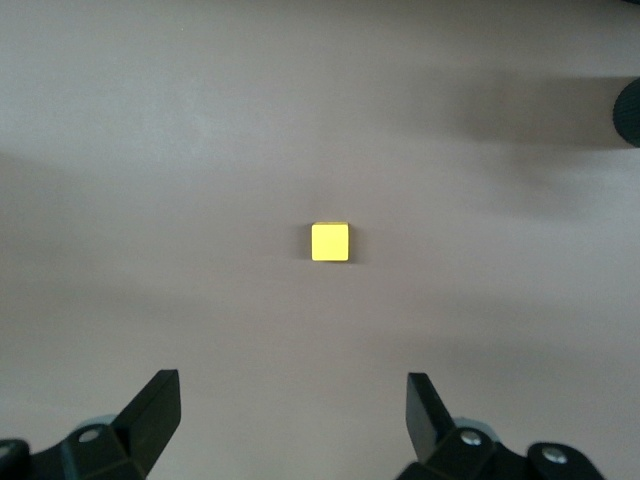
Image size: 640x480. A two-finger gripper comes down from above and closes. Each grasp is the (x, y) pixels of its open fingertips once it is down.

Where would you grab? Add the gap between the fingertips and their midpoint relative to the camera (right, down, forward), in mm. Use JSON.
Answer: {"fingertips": [[307, 239], [354, 239]], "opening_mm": 68, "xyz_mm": [13, -3, 562]}

